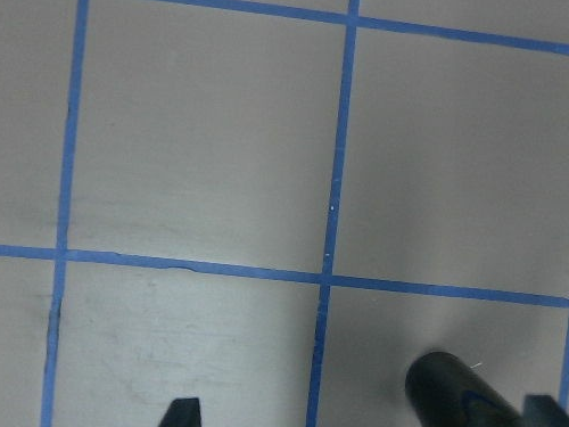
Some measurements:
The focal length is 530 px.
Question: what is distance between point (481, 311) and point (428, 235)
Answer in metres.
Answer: 0.089m

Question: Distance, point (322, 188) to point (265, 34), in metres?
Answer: 0.148m

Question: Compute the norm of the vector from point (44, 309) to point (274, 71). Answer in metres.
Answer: 0.298m

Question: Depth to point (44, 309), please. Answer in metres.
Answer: 0.488m

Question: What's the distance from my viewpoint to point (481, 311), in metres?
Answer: 0.487m

